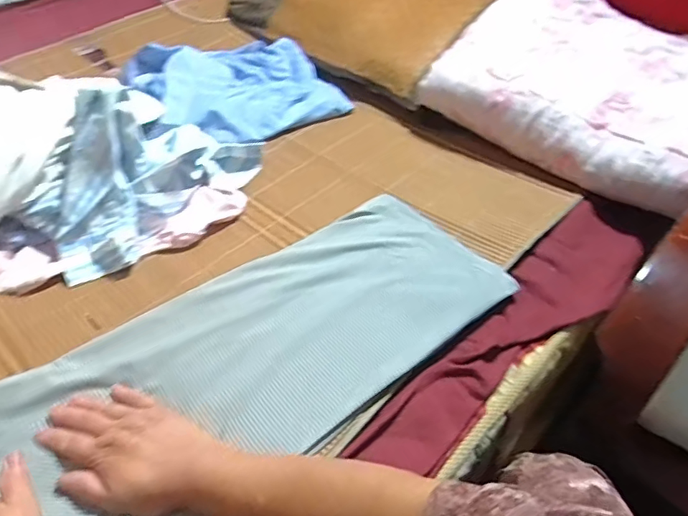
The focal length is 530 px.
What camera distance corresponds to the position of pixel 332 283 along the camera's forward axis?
2.177 ft

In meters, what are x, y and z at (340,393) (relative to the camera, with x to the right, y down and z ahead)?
(-0.003, 0.136, 0.537)

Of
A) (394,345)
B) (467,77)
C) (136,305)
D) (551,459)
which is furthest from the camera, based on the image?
(467,77)

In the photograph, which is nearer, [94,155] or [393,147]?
[94,155]

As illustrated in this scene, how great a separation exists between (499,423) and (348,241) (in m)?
0.297

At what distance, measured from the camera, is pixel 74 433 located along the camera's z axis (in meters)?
0.502

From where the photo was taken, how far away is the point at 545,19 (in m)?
0.862

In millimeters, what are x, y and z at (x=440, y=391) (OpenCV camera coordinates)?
(101, 139, 550)

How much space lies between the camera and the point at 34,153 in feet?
2.153

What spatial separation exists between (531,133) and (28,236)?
69.9 cm

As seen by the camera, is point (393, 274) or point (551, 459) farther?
point (393, 274)

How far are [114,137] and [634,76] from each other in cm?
74.2

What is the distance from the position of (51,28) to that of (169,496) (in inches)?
46.89

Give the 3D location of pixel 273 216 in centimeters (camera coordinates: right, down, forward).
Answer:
(-10.0, -5.9, 76.7)

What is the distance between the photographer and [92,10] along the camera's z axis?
1.256 m

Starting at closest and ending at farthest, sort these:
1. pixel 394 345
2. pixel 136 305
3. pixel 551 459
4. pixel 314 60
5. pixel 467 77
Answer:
pixel 551 459, pixel 394 345, pixel 136 305, pixel 467 77, pixel 314 60

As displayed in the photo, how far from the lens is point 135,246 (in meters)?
0.715

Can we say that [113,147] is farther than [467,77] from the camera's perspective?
No

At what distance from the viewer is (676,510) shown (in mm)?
591

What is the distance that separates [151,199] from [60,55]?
1.710 feet

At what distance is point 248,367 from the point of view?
1.848 feet

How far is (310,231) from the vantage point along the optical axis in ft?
2.449

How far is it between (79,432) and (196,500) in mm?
143
